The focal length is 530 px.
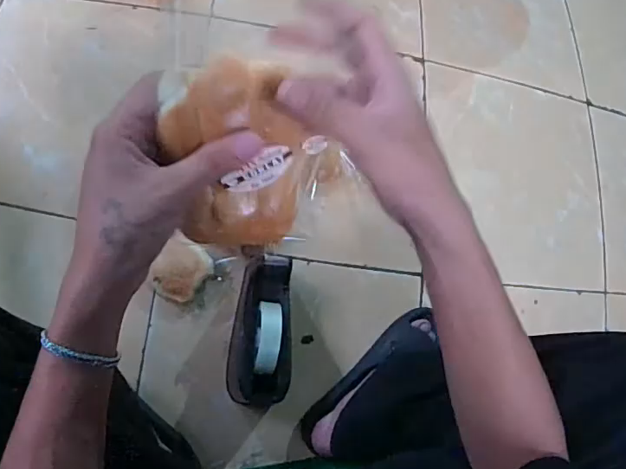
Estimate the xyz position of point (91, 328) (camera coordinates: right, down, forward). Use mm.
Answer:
(-125, 57, 284)

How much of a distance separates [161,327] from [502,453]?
51.5 centimetres

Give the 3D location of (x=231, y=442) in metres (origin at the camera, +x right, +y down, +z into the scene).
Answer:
(-0.105, 0.296, 0.704)

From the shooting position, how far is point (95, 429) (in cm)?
30.4

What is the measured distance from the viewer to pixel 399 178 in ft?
1.00

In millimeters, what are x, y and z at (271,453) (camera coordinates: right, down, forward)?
(-50, 315, 717)

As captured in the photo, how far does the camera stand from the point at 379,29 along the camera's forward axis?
315 mm

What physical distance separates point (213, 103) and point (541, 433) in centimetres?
33.1

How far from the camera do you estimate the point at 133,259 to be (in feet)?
0.94

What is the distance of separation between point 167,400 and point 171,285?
0.538ft

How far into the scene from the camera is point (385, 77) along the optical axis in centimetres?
31.0

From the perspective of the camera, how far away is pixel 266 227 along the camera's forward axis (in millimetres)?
359

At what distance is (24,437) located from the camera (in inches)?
10.91

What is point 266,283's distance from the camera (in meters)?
0.70

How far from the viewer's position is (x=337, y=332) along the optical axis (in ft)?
2.56
